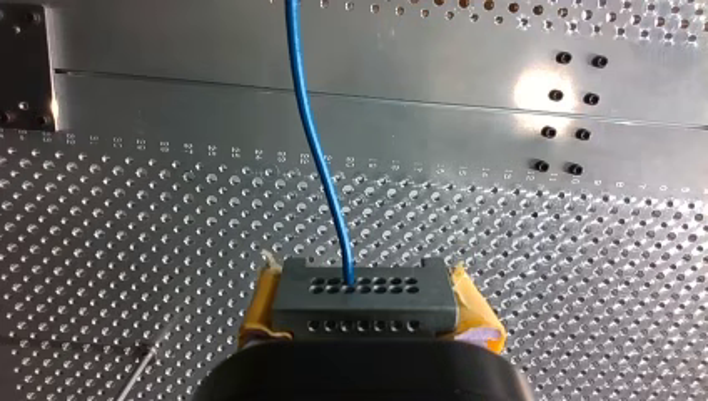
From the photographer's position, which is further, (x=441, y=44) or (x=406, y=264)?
(x=406, y=264)

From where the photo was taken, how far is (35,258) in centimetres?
46.2

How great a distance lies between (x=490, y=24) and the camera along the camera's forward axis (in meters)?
0.405

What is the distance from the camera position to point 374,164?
44.0 centimetres

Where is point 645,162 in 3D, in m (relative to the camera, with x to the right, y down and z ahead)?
(0.253, -0.045, 0.442)

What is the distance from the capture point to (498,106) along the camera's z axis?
1.395 ft

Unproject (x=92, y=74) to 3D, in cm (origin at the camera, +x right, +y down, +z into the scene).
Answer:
(-21.7, -11.5, 41.5)

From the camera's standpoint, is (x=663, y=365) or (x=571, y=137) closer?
(x=571, y=137)

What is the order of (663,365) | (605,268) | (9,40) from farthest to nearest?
(663,365) > (605,268) > (9,40)

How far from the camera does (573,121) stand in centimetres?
43.0

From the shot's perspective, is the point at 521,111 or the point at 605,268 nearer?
the point at 521,111

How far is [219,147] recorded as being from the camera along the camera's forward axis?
0.434 m

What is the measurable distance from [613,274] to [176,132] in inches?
16.45

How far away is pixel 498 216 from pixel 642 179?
0.128m

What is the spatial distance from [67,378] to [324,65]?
1.311ft

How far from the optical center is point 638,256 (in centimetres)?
47.0

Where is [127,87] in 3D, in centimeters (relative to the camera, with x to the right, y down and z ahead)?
(-18.9, -10.5, 41.7)

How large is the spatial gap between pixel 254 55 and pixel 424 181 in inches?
7.02

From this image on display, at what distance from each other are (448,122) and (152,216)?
0.274 m

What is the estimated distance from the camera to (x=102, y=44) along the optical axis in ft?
1.335

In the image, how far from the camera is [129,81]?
416 millimetres

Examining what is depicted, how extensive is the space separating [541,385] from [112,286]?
43.2 cm

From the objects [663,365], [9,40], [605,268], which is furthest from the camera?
[663,365]
